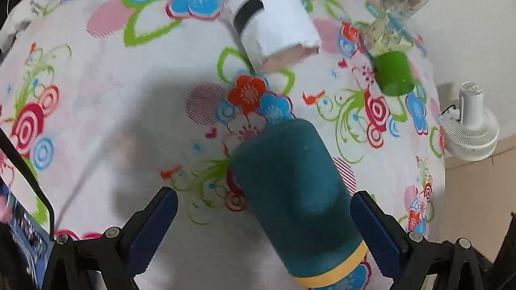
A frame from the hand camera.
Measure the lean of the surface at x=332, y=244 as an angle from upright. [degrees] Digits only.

70

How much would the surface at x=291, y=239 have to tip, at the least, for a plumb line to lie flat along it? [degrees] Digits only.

39

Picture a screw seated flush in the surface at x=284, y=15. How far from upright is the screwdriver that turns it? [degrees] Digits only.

13

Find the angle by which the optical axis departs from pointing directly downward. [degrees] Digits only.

22

